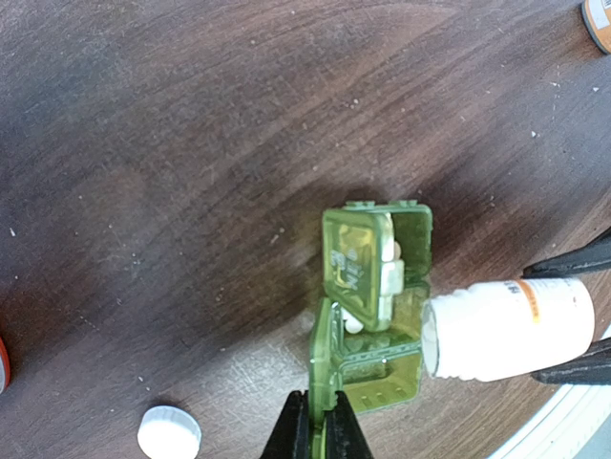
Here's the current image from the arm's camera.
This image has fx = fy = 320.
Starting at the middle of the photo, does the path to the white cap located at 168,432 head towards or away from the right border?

away from

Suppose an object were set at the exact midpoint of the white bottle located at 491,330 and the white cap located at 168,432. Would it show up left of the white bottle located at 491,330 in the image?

yes

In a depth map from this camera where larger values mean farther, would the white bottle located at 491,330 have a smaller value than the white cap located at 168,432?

yes

